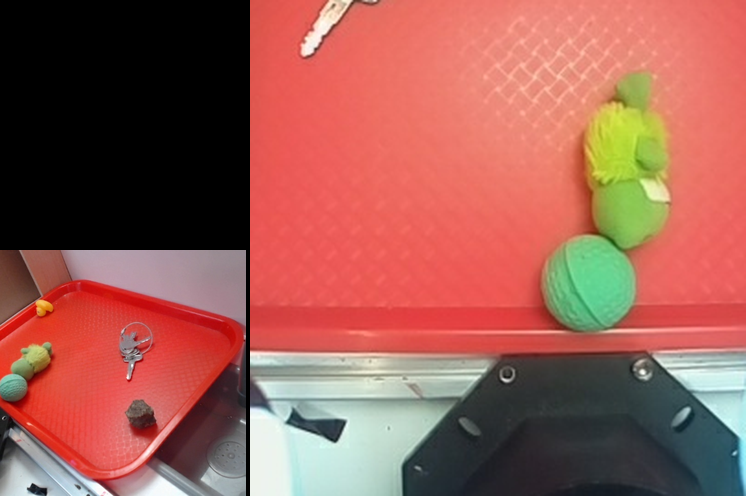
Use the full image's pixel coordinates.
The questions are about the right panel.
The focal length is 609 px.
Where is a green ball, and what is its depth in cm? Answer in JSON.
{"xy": [589, 281], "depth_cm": 24.5}
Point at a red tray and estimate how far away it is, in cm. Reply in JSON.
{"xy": [521, 320], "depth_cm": 26.3}
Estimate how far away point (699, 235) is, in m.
0.28
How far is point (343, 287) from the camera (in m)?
0.27
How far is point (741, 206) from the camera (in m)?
0.28
